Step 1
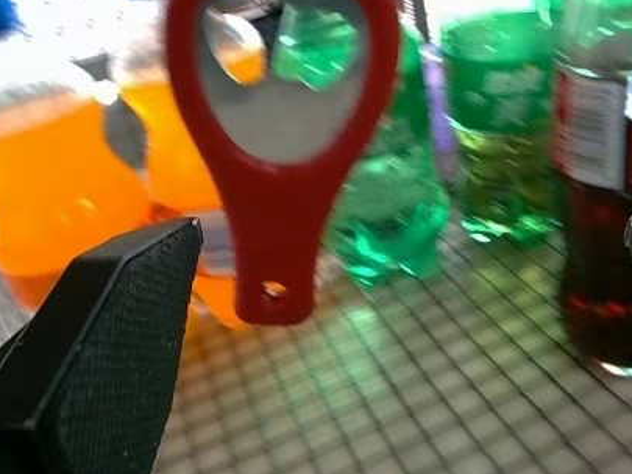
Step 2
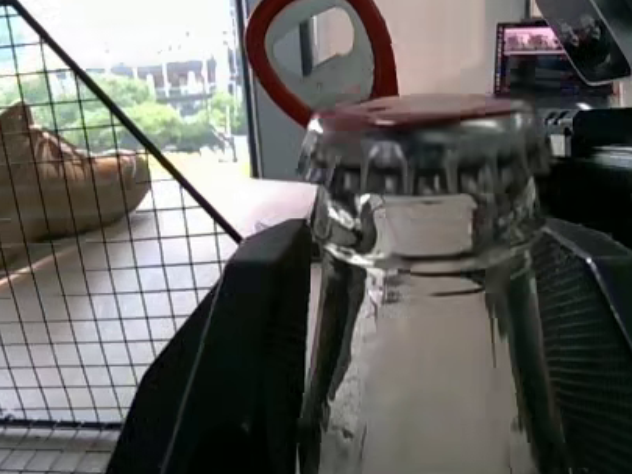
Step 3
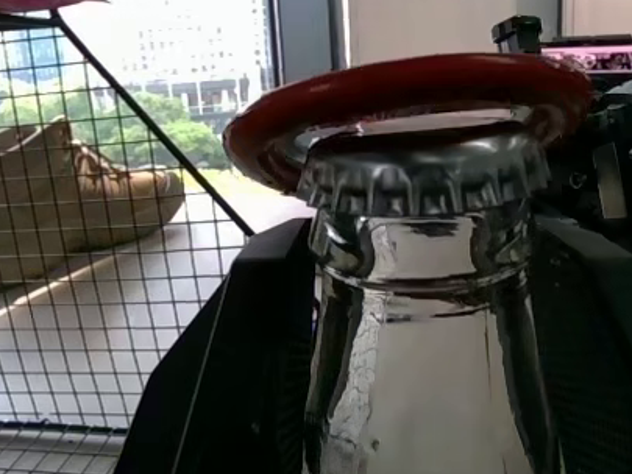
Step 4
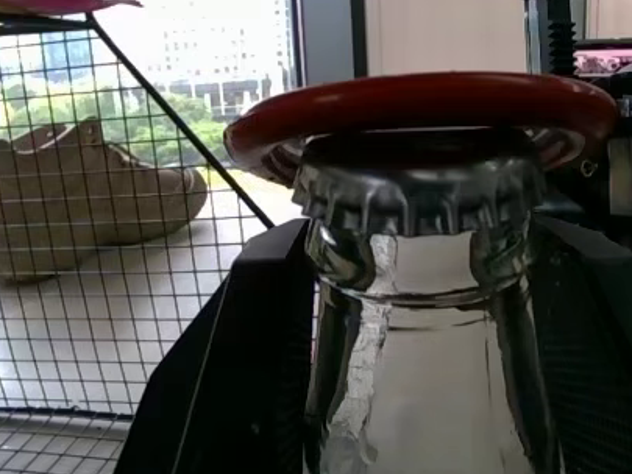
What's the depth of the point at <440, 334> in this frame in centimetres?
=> 7.9 cm
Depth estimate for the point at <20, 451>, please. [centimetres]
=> 30.0 cm
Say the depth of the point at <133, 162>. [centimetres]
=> 63.1 cm
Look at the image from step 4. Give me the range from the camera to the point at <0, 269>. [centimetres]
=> 56.7 cm
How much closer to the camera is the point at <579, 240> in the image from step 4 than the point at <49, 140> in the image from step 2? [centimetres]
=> 51.0 cm
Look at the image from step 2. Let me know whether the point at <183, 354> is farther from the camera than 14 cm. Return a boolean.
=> false
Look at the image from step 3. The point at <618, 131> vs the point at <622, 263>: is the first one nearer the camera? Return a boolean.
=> false
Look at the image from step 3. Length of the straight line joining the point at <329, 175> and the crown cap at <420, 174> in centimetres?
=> 1.1 cm
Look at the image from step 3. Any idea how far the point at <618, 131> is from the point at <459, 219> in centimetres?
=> 10.1 cm
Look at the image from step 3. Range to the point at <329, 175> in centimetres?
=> 7.3 cm
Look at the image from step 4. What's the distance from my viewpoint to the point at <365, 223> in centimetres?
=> 7.1 cm
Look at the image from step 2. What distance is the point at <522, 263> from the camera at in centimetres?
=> 7.6 cm
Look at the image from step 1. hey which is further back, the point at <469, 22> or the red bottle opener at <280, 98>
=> the point at <469, 22>
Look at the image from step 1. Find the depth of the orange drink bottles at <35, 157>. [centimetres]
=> 22.0 cm
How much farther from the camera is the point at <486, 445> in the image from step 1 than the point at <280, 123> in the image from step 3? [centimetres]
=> 12.7 cm
